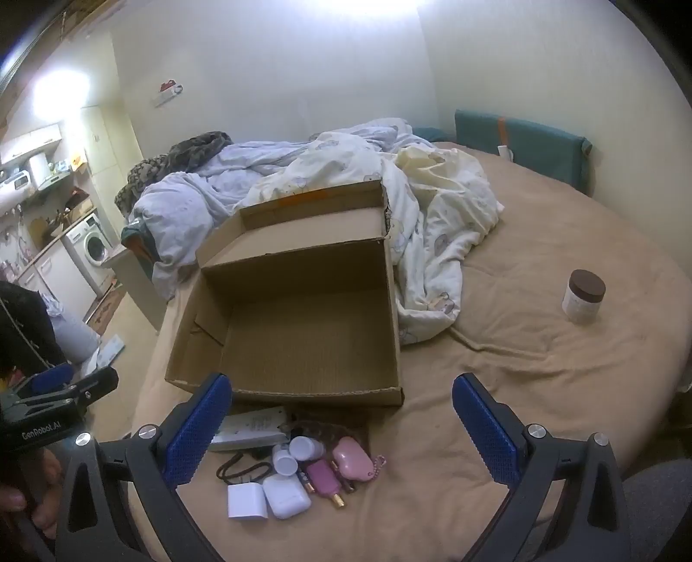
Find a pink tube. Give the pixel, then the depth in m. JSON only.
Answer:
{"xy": [321, 478], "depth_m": 0.236}

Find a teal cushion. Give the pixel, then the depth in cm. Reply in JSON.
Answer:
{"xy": [518, 138], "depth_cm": 84.7}

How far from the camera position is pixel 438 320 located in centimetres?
33.5

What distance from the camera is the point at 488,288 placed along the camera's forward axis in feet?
1.284

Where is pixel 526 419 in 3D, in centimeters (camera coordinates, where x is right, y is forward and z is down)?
(20.6, 22.8, 13.6)

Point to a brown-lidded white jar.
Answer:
(581, 298)

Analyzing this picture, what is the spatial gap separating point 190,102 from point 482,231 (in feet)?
6.062

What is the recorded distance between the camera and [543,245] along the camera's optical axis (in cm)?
45.0

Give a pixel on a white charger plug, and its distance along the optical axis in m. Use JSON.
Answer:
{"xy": [246, 499], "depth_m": 0.211}

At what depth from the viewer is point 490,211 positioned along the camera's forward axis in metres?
0.499

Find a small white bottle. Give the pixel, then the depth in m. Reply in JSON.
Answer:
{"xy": [305, 447], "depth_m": 0.239}

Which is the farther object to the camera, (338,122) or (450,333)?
(338,122)

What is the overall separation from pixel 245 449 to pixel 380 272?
297mm

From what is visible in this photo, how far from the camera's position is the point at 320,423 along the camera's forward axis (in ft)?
0.945

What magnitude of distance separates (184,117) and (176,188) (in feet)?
4.064

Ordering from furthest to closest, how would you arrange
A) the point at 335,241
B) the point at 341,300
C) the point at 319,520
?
the point at 341,300 → the point at 335,241 → the point at 319,520

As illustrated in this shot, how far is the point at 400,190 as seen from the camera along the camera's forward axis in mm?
457

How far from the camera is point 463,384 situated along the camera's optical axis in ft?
0.311

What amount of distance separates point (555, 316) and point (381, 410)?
300 millimetres

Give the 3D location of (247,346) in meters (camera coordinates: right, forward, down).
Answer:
(-0.152, 0.395, 0.072)

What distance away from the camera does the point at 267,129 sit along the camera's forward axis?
4.658ft

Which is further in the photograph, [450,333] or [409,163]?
[409,163]

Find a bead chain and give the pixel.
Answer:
(352, 465)
